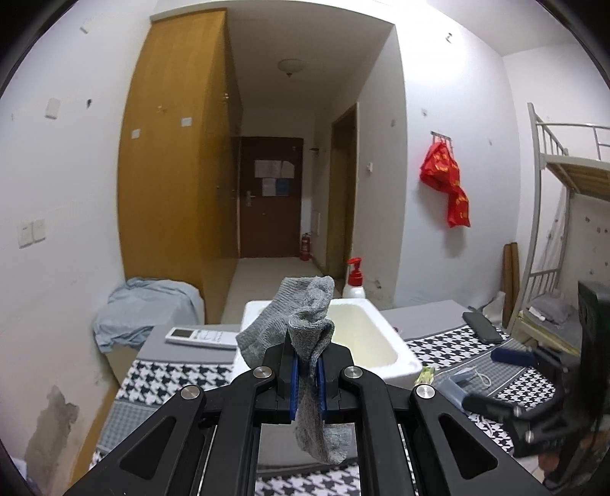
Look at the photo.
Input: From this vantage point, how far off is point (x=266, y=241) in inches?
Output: Roughly 155.3 inches.
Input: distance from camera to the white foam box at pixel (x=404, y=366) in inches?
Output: Roughly 7.7 inches.
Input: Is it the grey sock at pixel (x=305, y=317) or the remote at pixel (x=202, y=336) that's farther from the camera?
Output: The remote.
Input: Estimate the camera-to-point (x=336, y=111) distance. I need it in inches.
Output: Roughly 97.3 inches.
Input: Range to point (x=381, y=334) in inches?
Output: Roughly 10.1 inches.
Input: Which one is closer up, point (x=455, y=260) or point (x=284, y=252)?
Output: Point (x=455, y=260).
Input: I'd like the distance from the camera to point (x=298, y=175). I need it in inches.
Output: Roughly 146.9 inches.
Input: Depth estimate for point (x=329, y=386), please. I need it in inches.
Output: Roughly 2.9 inches.
